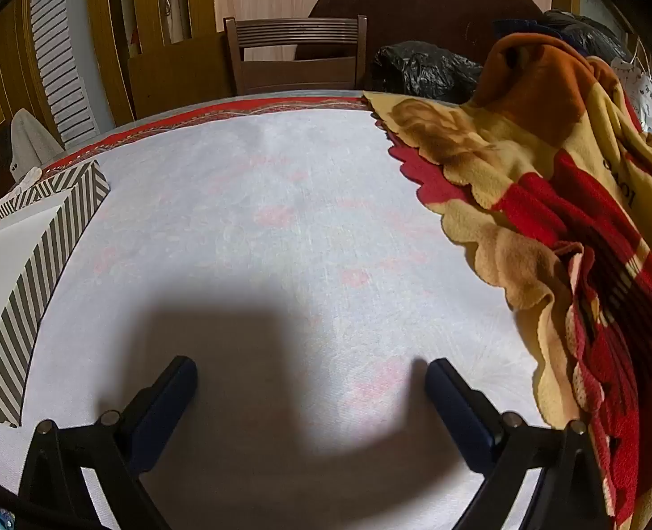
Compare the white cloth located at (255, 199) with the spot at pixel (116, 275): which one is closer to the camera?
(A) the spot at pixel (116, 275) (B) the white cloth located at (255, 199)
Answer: A
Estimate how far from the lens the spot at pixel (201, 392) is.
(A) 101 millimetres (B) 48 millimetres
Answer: A
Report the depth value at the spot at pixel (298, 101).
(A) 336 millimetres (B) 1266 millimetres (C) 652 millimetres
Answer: A
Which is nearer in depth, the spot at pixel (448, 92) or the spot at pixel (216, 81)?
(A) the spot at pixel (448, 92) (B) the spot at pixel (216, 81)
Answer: A
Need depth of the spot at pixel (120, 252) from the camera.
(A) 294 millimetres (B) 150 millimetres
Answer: B
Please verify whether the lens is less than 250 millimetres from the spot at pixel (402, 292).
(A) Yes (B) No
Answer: A
